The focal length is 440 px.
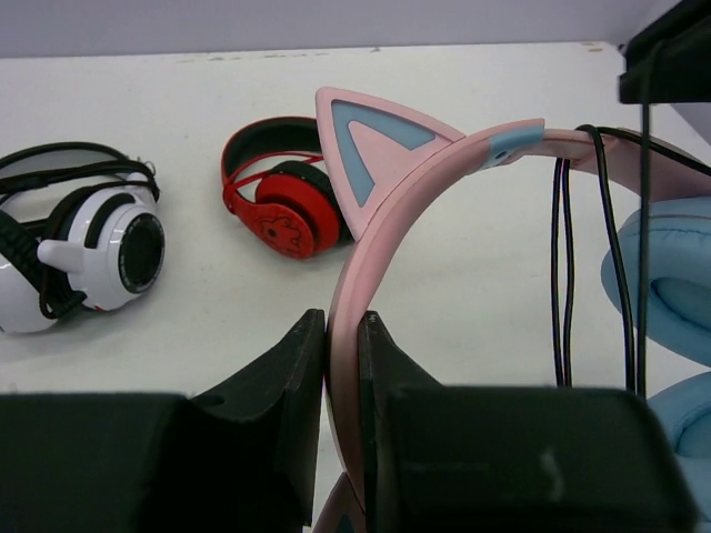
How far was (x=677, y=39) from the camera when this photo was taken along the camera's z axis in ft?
0.449

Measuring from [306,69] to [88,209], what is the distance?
1.274 feet

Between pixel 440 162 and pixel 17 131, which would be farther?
pixel 17 131

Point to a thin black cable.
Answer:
[556,278]

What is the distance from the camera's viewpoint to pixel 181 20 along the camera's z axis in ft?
1.784

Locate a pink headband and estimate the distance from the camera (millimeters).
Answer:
(444, 167), 144 millimeters

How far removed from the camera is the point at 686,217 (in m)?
0.164

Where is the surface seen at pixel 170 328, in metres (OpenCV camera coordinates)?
(-0.160, 0.048, 0.369)

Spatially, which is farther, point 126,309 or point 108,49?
point 108,49

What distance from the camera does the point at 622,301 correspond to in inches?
7.02

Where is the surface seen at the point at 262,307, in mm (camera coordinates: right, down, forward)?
(-86, 32, 392)

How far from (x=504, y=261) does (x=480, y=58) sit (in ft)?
1.274

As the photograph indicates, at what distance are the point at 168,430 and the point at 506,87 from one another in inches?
27.84

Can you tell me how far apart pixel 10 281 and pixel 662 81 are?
369 mm

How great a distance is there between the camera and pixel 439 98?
0.599 m

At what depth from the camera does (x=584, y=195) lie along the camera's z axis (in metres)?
0.533

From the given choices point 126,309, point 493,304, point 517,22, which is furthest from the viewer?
point 517,22

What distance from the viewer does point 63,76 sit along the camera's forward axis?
51.8 cm

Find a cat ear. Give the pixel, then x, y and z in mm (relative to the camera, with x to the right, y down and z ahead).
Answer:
(366, 144), at (3, -42, 142)

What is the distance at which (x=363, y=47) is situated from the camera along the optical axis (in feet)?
2.106
